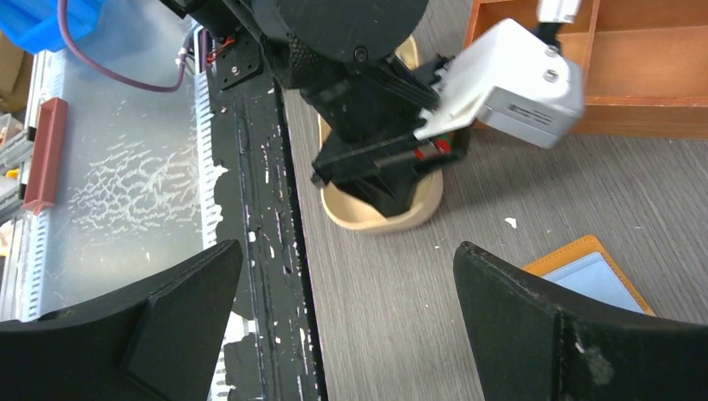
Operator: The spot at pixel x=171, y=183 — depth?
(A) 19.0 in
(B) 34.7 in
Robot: A
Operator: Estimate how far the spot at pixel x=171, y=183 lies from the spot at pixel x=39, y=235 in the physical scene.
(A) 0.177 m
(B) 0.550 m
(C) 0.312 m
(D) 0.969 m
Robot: C
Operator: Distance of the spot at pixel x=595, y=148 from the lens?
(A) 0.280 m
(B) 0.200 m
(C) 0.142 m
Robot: A
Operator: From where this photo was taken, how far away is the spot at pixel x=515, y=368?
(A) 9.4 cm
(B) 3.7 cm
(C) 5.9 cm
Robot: A
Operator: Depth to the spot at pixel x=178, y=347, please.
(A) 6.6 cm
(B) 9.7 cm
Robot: B
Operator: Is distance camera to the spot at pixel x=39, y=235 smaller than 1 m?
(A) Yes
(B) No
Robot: A
